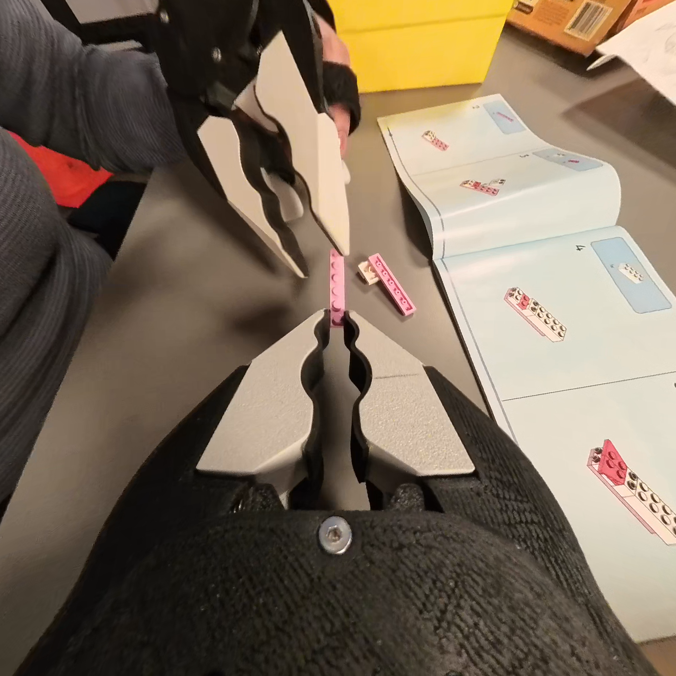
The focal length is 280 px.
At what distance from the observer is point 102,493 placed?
0.155m

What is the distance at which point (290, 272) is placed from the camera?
0.693ft

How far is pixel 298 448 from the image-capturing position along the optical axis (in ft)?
0.228

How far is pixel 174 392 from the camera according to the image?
0.178 metres

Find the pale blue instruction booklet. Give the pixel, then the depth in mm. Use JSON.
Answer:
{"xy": [548, 274], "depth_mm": 183}

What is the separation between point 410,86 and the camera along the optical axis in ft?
0.996

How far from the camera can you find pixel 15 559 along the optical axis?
14.6 cm

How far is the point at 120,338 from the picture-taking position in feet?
0.660

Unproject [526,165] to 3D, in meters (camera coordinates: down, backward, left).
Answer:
(-0.131, -0.215, -0.143)

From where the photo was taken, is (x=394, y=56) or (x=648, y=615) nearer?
(x=648, y=615)

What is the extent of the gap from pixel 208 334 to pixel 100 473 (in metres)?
0.097

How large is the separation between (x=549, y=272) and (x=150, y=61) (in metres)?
0.367

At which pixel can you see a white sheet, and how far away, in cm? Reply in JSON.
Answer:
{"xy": [651, 54], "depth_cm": 21.5}

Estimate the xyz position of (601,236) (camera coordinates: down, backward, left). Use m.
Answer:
(-0.068, -0.191, -0.177)

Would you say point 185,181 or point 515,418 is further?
point 185,181

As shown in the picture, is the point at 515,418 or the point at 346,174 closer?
the point at 515,418

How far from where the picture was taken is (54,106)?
25.7 cm

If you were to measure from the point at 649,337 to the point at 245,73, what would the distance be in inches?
10.42

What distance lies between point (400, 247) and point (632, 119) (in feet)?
0.794

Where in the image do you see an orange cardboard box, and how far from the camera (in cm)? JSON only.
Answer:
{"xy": [570, 18], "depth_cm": 28.1}
